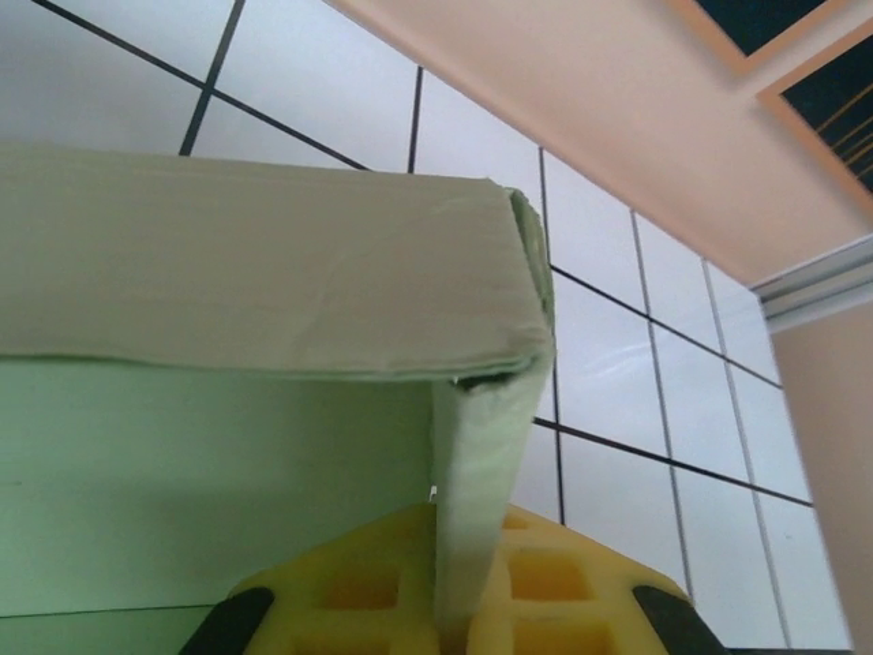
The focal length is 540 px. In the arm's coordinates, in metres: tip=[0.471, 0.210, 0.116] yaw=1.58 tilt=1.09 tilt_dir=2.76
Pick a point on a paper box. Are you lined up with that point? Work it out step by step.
Paper box: at (480, 464)
Where the gripper would land if it went straight down: (253, 575)
Offset right in the image ≈ -0.026 m (measured parallel to the ground, though from here the point appears right of the landing spot)
Offset up in the image ≈ -0.001 m
Image right, in the arm's axes = (cos(yaw), sin(yaw)) = (cos(1.58), sin(1.58)) = (-0.009, 1.000)
Image up, in the arm's axes = (-sin(yaw), cos(yaw)) = (-1.000, -0.009)
Move = offset right × image right + offset up × image up = -0.026 × (-0.009, 1.000) + (-0.001) × (-1.000, -0.009) = (0.001, -0.026) m
New position = tip + move = (0.471, 0.210) + (0.001, -0.026) = (0.472, 0.184) m
Distance to move = √(0.001² + (-0.026)²) = 0.026 m
Lined up (within 0.02 m)? 0.026 ≥ 0.02, so no
